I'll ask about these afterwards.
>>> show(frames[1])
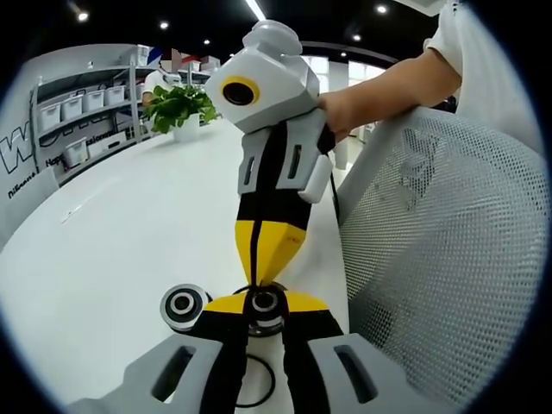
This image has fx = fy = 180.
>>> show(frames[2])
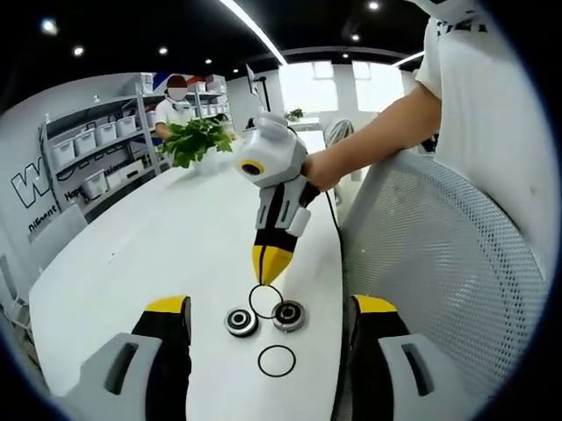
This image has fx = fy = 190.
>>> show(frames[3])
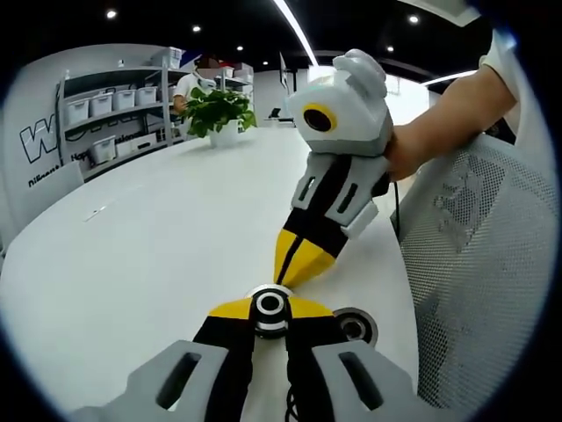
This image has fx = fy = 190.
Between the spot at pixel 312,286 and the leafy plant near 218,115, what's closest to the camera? spot at pixel 312,286
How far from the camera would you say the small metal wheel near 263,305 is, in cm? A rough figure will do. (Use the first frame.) 12
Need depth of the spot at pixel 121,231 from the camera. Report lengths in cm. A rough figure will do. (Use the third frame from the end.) 21
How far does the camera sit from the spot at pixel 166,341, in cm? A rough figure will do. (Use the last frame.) 10
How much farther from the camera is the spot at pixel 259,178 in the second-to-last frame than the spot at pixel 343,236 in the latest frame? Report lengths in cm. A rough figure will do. 10
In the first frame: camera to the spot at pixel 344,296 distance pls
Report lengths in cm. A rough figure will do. 14
